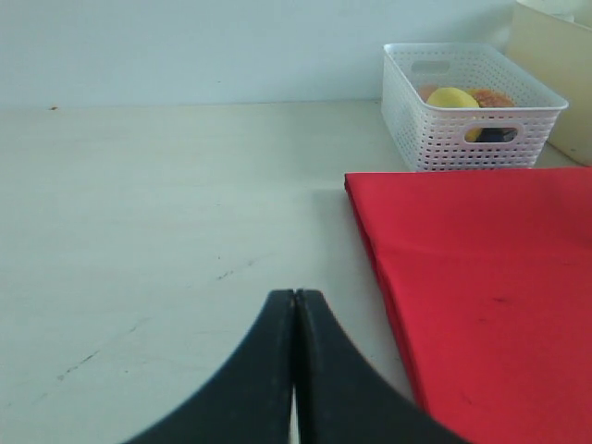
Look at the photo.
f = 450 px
Question: Assuming grippers parked at each side edge of the image and the closer one picks things up, will the left gripper pick up the red cloth seen at column 479, row 253?
Answer: no

Question: If this picture were projected onto a translucent screen, which side would the white perforated basket seen at column 428, row 133 be on for someone watching from behind it: right or left?
Answer: left

